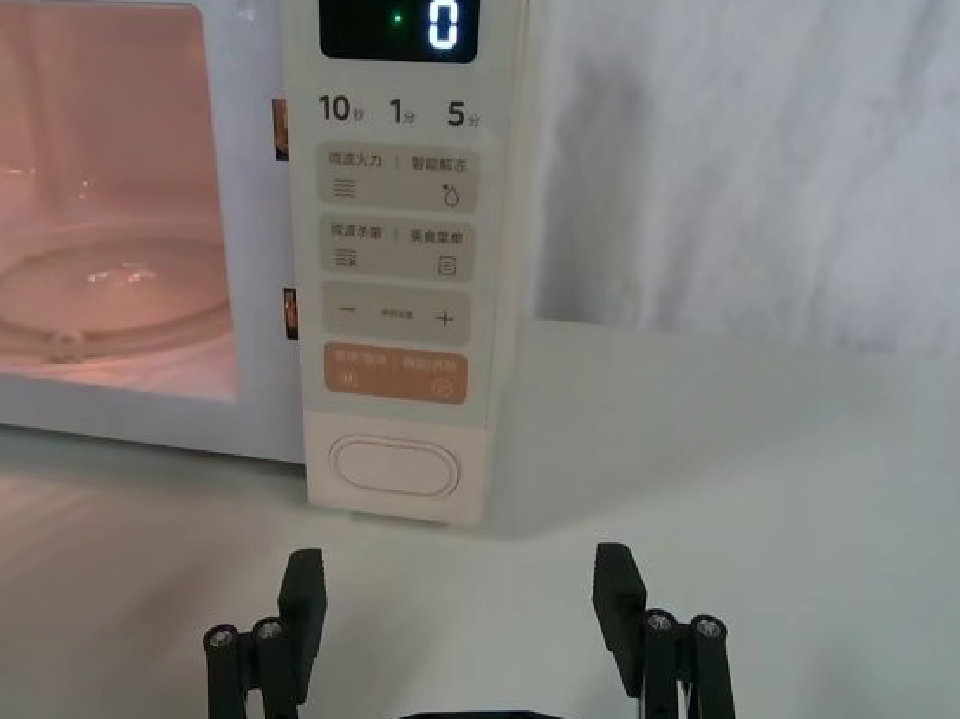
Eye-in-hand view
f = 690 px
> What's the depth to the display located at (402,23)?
220 millimetres
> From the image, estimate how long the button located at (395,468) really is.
56 millimetres
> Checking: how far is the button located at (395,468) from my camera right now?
297 millimetres
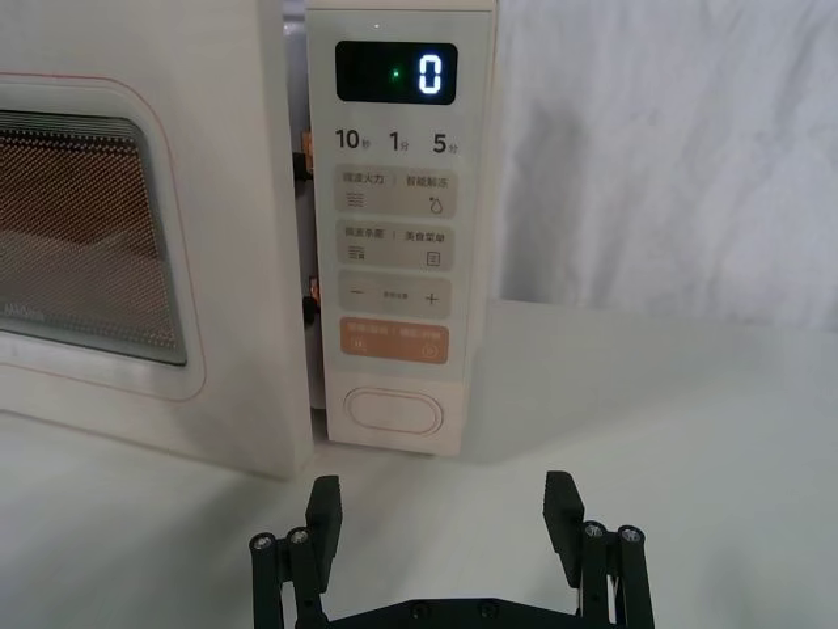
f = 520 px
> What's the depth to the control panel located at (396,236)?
251 millimetres
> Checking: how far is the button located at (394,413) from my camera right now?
297 millimetres
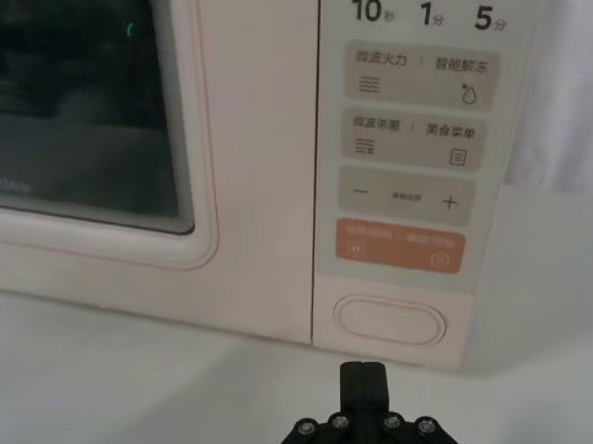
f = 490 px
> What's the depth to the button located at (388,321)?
248 millimetres
